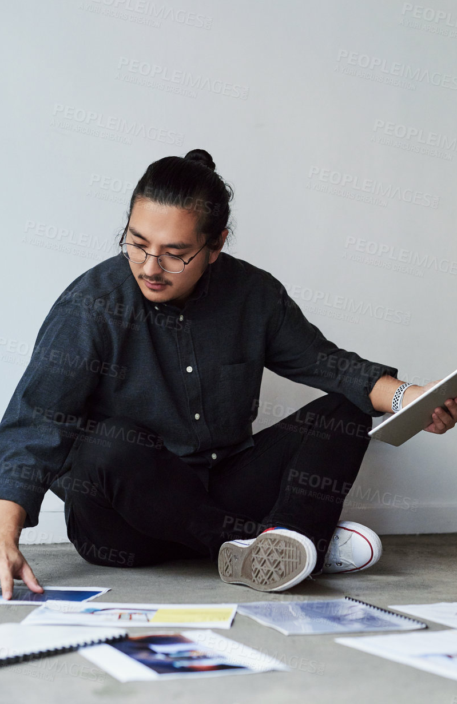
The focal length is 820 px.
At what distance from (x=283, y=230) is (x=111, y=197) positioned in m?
0.49

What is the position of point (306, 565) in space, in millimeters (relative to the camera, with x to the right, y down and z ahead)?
(130, 357, 1371)

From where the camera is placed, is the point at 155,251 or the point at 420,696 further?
the point at 155,251

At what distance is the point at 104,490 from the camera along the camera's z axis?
1.49 meters

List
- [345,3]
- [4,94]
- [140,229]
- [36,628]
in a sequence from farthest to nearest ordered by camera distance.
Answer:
[345,3] > [4,94] > [140,229] > [36,628]

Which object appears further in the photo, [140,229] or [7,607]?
[140,229]

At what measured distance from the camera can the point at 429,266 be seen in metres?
2.48

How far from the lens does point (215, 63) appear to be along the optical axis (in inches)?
88.1

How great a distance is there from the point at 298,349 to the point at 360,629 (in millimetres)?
676

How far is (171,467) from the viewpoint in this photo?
1.50 m

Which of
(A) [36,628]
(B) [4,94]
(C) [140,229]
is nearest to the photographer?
(A) [36,628]

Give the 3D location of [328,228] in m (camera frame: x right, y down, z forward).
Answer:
(0.28, -0.35, 2.36)

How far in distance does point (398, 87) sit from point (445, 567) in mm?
1403

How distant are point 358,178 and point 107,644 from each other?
171 centimetres

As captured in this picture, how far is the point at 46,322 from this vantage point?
1.54m

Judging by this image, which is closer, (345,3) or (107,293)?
(107,293)

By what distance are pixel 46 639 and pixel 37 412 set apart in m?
0.50

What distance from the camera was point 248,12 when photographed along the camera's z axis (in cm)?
228

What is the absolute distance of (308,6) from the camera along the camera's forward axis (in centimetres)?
235

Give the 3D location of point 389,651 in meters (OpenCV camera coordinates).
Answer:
(0.21, 0.38, 1.05)

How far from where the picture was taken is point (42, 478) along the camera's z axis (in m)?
1.36

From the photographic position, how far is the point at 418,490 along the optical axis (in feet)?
8.07

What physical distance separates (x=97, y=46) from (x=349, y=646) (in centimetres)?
163
